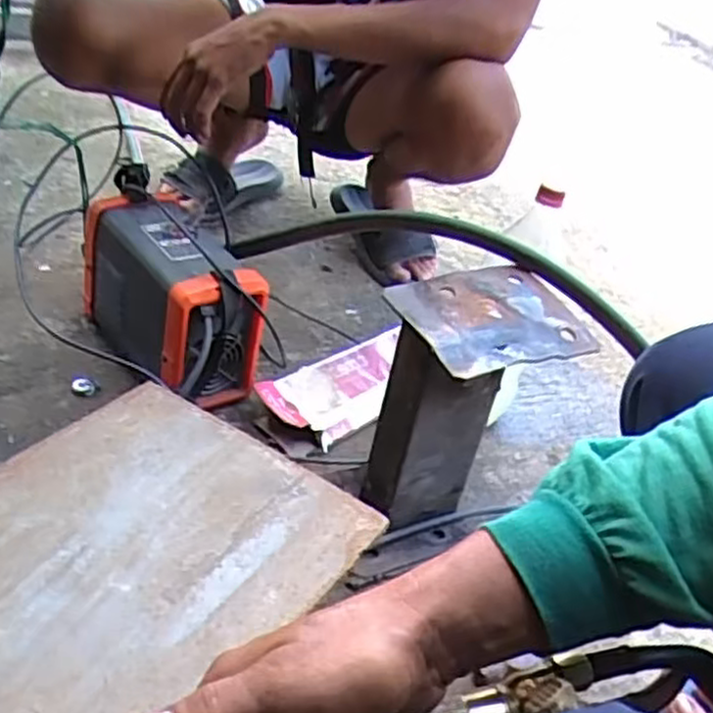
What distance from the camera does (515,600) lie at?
0.322 m

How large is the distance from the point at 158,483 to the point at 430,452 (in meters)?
0.257

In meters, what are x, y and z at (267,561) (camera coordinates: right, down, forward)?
(-0.063, 0.147, 0.539)

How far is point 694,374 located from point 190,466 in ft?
1.249

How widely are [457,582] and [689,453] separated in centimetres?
12.1

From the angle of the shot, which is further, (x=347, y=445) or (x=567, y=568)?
(x=347, y=445)

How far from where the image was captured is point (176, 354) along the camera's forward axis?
818mm

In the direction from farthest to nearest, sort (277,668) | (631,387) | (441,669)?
(631,387) > (441,669) > (277,668)

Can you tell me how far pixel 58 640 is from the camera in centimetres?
46.7

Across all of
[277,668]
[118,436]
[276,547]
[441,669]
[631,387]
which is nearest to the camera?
[277,668]

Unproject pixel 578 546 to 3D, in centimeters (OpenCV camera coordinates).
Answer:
(9.5, 8.1, 32.5)

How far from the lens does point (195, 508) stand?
57.3cm

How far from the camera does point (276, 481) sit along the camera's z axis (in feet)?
2.002

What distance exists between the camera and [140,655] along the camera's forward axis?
0.466 m

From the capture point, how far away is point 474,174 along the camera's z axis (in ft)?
2.928

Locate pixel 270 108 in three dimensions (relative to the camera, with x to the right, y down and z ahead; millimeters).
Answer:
(-148, -429, 1304)

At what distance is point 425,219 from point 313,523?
1.159 feet

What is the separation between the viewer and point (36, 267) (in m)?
1.123

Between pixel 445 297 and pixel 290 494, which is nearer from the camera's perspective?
pixel 290 494

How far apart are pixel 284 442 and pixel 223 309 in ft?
0.533

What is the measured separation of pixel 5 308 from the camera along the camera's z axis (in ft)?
3.397

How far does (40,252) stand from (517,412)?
2.503 feet

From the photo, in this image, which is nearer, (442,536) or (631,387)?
(631,387)
